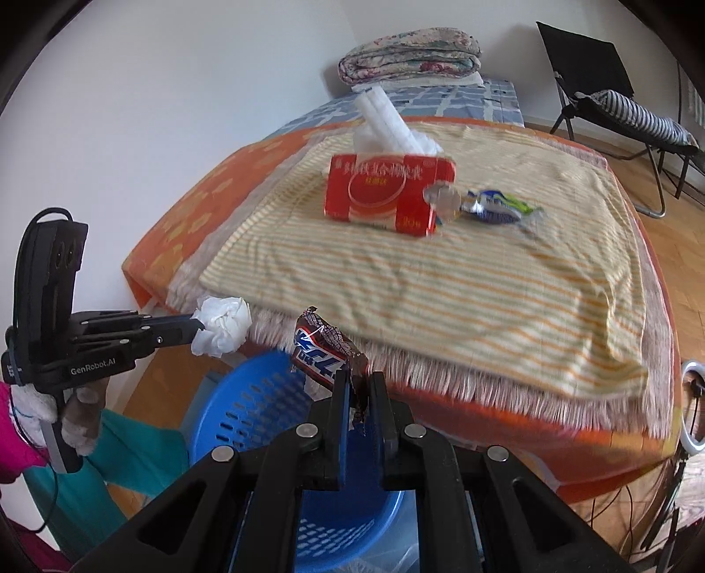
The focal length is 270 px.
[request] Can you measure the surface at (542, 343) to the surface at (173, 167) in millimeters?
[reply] 1058 millimeters
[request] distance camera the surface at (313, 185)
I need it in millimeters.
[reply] 389 millimeters
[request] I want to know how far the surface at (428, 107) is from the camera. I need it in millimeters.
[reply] 680 millimeters
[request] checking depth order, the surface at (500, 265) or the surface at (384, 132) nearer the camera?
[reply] the surface at (500, 265)
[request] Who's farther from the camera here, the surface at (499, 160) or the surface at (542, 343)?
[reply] the surface at (499, 160)
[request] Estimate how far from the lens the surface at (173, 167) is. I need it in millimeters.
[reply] 688 millimeters
